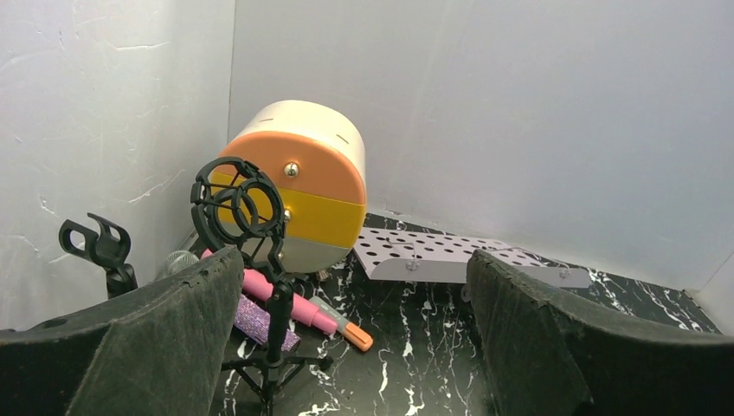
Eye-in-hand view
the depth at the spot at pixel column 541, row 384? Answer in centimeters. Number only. 9
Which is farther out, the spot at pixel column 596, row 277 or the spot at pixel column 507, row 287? spot at pixel column 596, row 277
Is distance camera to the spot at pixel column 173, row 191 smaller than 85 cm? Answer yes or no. yes
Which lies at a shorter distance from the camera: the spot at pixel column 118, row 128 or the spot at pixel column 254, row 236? spot at pixel column 254, row 236
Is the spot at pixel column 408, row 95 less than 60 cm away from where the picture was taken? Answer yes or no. no
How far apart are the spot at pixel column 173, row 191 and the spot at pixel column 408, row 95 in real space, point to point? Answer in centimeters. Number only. 47
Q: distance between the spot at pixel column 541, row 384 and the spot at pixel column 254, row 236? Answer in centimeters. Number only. 26
